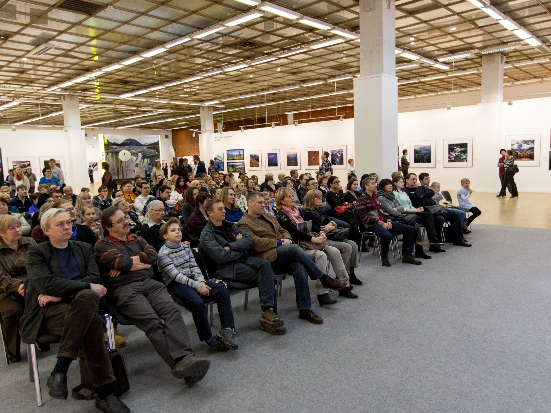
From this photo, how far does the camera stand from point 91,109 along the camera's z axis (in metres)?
22.9

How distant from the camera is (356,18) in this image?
9860mm

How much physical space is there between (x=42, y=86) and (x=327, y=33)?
39.7 ft

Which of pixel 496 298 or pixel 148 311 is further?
pixel 496 298

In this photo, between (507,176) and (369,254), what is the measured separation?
30.9ft

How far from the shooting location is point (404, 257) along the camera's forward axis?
6.07 metres

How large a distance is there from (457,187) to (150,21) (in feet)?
44.2

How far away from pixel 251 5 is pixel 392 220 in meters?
5.45

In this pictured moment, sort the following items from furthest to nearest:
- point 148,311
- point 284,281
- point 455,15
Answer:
point 455,15 > point 284,281 > point 148,311

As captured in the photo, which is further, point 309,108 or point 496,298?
point 309,108

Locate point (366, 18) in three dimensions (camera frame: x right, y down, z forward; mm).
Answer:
(1932, -3989, 8344)

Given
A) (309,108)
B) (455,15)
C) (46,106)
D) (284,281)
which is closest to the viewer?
(284,281)

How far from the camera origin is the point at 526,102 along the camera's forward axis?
1511cm

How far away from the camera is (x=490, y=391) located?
2.68 meters

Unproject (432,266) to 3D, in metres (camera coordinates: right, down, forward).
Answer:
(2.32, 0.89, 5.80)

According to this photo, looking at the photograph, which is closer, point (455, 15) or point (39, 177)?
point (455, 15)

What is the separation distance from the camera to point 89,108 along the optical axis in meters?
22.8

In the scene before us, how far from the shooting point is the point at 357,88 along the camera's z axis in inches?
332

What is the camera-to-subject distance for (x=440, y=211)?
692 cm

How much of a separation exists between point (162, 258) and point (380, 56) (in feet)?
21.9

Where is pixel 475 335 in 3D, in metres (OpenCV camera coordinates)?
(1.78, 1.15, 3.52)

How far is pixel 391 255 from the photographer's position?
6.57m

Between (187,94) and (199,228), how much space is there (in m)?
16.0
